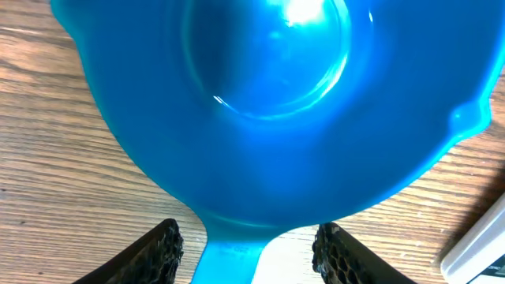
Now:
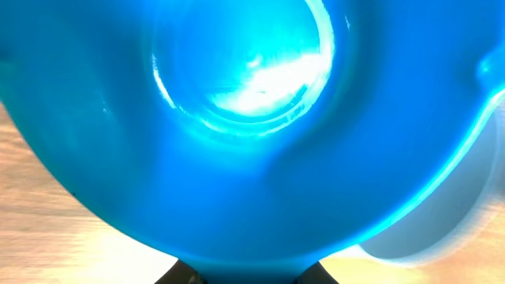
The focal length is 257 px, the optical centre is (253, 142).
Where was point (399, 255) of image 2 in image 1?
out of view
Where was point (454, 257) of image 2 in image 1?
out of view
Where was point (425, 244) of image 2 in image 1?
out of view
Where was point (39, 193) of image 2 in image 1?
[24, 166]
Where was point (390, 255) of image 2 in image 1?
out of view
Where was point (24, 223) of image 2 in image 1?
[18, 213]
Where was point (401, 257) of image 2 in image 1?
out of view
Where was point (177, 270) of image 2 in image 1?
on the gripper
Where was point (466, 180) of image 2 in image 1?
out of view
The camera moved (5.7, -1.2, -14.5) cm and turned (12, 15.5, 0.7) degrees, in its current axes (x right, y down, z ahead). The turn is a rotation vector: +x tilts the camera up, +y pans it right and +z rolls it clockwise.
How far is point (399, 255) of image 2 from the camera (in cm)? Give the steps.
Same point in image 1: out of view, so can't triangulate
Depth ≈ 22.8 cm
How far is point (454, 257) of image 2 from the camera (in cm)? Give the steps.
Same point in image 1: out of view, so can't triangulate
Depth ≈ 41.0 cm
